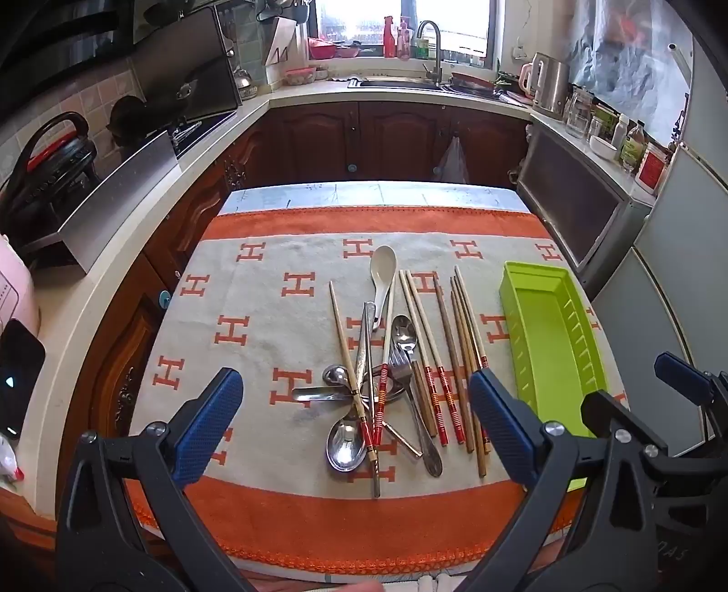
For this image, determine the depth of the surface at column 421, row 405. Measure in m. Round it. Around 0.27 metres
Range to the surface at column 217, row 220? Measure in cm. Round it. Around 50 centimetres
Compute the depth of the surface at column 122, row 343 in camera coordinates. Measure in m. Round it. Around 0.33 metres
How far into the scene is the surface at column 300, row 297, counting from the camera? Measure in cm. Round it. Around 37 centimetres
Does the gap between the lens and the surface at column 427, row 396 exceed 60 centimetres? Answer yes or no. No
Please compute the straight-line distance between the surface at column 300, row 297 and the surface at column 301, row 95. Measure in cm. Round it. Around 89 centimetres
